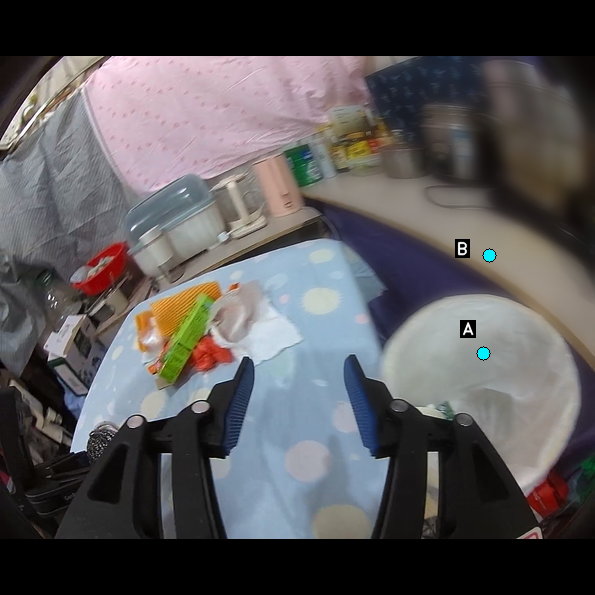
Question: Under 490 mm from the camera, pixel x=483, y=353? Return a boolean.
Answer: true

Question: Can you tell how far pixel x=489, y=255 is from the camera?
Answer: 264 mm

